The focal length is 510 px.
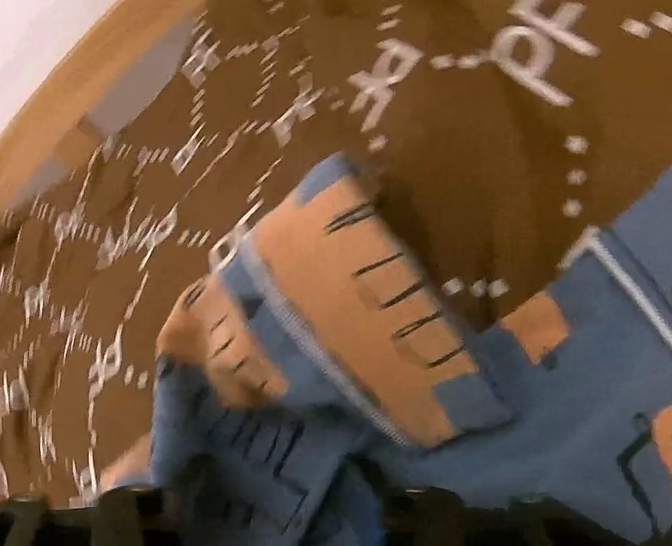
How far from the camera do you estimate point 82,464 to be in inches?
9.57

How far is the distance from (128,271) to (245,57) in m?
0.166

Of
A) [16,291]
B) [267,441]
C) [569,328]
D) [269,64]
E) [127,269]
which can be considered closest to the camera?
[569,328]

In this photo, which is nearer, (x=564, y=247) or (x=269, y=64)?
(x=564, y=247)

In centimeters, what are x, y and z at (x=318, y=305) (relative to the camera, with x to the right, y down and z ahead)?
(-0.4, 0.8, 13.0)

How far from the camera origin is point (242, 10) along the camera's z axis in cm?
32.5

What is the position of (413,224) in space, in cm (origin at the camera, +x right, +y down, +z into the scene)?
(2.6, -1.6, 16.8)

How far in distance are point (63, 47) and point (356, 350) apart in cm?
50.5

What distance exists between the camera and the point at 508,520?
8.0 cm

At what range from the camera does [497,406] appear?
0.121 metres

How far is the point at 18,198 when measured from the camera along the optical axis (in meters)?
0.468

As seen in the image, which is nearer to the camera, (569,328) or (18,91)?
(569,328)

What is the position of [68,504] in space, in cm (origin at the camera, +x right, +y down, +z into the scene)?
(-15.1, 12.9, 24.4)

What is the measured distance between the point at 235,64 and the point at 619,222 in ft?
0.956

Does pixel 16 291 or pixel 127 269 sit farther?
pixel 16 291

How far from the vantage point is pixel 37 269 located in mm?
414

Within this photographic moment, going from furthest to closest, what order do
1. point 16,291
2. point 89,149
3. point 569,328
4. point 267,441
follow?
point 89,149, point 16,291, point 267,441, point 569,328

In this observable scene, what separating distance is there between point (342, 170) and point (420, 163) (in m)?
0.043

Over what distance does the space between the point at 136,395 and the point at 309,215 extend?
149 mm

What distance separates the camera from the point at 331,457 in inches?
6.13

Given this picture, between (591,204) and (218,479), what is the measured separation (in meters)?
0.146

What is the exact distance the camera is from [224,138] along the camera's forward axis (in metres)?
0.311

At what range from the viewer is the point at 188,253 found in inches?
9.53
